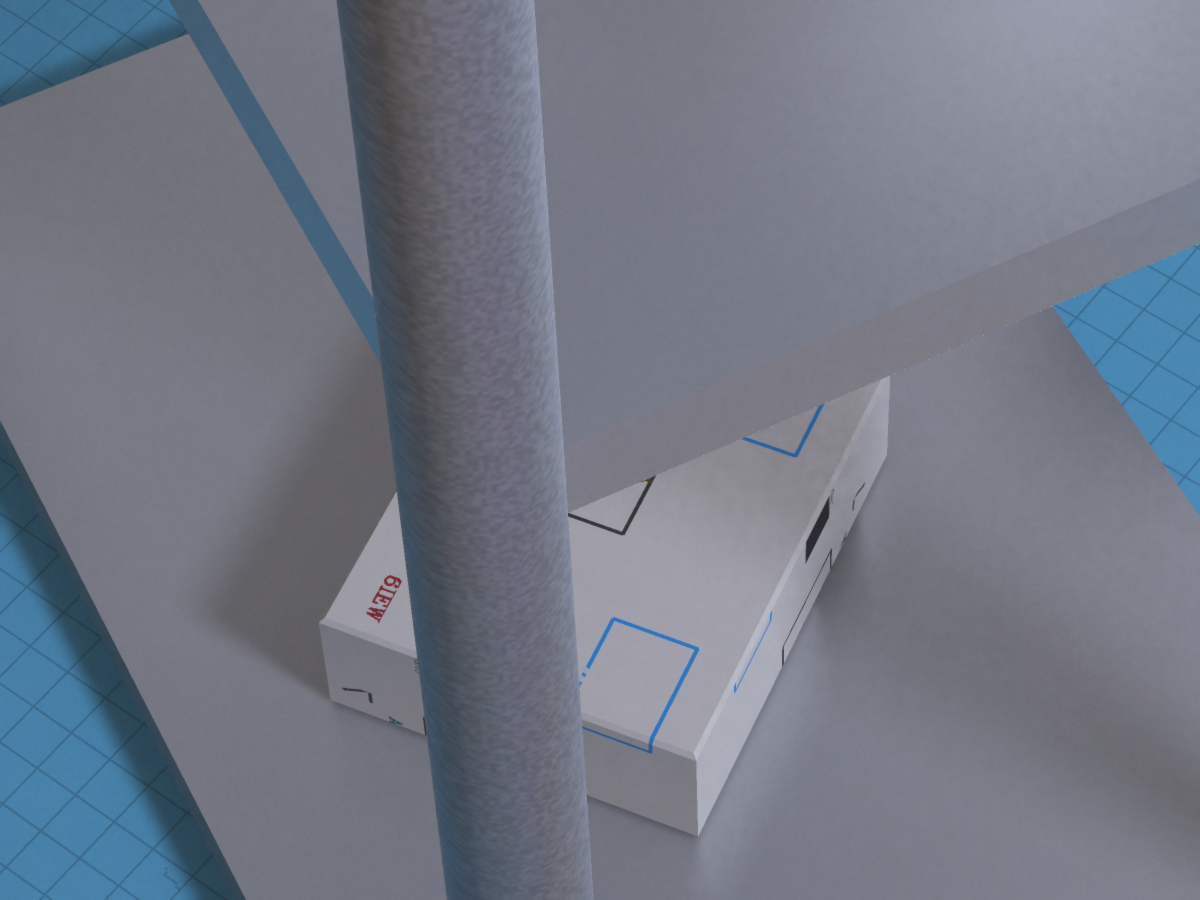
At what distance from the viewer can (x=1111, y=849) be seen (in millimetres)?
707

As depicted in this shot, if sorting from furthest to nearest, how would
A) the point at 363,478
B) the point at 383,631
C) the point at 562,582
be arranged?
1. the point at 363,478
2. the point at 383,631
3. the point at 562,582

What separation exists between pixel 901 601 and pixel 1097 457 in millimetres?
45

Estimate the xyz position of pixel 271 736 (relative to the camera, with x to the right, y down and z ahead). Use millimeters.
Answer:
(-55, 48, 724)

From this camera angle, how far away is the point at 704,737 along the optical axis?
27.26 inches

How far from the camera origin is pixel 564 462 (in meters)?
0.410

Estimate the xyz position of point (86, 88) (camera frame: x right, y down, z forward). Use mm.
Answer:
(-95, -67, 806)

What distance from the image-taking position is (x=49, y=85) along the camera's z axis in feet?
2.694

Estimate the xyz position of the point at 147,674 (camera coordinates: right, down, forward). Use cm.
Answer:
(-7.6, 3.8, 73.2)

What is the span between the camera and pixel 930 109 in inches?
17.19

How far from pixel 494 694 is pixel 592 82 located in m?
0.063

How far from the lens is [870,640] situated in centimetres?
73.2

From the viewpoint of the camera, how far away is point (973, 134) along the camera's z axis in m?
0.435

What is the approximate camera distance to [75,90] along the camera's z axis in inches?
31.72

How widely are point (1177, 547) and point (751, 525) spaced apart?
0.078m

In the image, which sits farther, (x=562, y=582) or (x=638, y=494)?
(x=638, y=494)

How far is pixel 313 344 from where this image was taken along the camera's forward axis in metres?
0.771

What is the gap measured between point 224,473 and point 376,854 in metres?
0.081

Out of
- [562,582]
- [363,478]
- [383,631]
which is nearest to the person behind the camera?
[562,582]

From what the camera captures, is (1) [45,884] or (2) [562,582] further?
(1) [45,884]

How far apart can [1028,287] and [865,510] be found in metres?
0.317

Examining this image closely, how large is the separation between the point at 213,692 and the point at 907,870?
12.0cm
